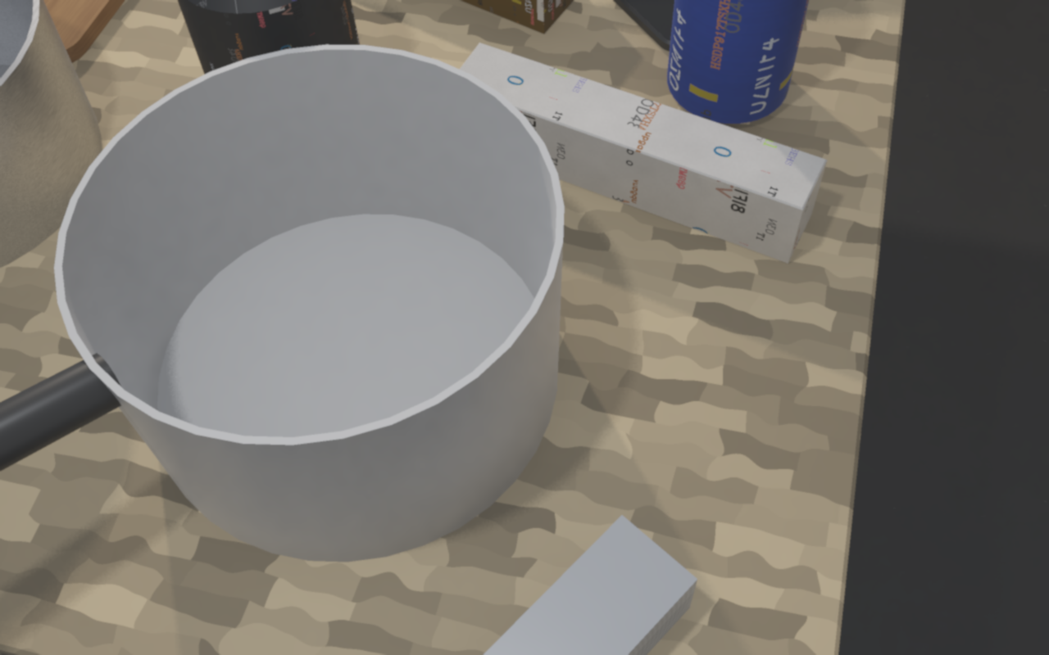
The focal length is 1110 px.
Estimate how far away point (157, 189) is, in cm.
50.1
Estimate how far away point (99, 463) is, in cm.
51.3
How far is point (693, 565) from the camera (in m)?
0.48
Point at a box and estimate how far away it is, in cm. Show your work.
Pixel: (660, 155)
Edge pixels: (615, 199), (649, 100)
Apparent span = √((649 − 615)² + (199 − 100)²) = 105 px
True span ≈ 5.4 cm
Distance = focal length × true span / apparent span = 1110 × 5.4 / 105 = 57.1 cm
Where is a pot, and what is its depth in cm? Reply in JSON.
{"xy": [315, 299], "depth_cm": 55.5}
